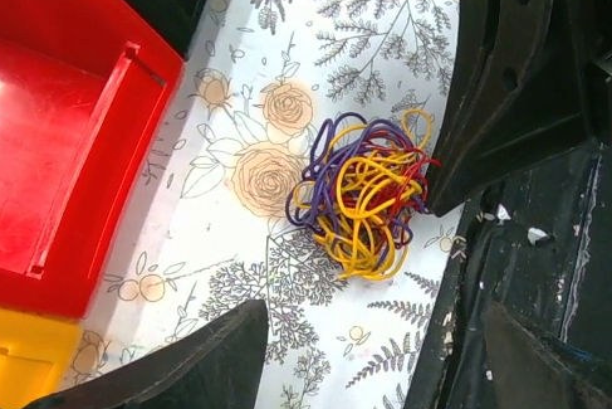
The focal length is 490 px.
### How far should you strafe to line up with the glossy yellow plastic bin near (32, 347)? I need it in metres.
0.124 m to the left

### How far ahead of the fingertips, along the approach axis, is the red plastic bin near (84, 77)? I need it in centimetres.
12.6 cm

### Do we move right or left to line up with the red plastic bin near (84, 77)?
left

